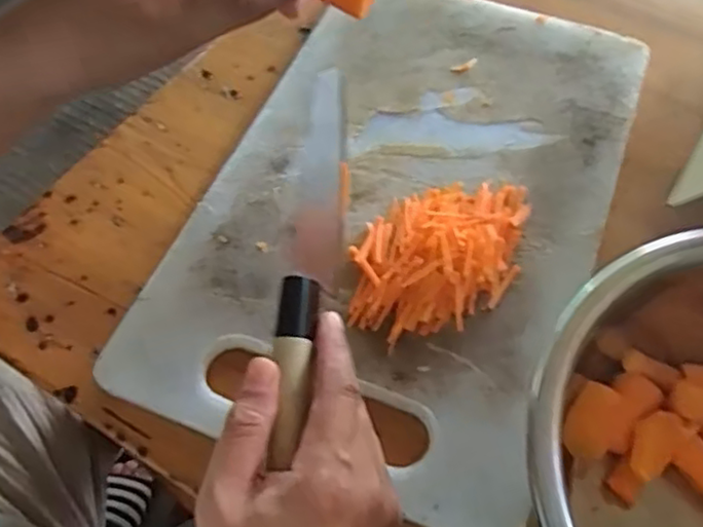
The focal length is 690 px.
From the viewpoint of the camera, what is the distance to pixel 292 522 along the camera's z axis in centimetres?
28.7

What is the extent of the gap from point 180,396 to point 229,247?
0.326 feet

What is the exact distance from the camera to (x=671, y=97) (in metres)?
0.524

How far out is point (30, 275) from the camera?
440 millimetres

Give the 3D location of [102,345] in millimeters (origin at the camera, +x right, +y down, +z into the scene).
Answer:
(-147, 48, 408)

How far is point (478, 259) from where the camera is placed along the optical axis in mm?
409

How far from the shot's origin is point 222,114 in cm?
50.7

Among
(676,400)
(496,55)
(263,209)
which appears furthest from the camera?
(496,55)

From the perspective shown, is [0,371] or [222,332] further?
[0,371]

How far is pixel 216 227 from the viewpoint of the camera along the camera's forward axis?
442 mm

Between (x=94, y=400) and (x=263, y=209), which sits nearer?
(x=94, y=400)

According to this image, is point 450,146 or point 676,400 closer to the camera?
point 676,400

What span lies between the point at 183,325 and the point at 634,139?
0.340 m

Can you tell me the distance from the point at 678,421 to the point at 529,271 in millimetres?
119

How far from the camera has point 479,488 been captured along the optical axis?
1.161 ft

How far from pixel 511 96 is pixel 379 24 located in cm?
12.3

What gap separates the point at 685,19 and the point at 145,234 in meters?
0.474

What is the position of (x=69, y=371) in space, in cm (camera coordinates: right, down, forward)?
(-16.4, 6.3, 40.4)

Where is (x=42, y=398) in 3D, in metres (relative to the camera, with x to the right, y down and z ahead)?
(-0.255, 0.111, 0.576)

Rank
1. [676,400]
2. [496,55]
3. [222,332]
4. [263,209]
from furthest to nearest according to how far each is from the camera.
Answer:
1. [496,55]
2. [263,209]
3. [222,332]
4. [676,400]

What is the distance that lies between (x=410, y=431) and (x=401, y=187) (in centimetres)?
16.5

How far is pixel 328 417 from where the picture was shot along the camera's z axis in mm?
306

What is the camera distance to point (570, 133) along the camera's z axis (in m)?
0.482
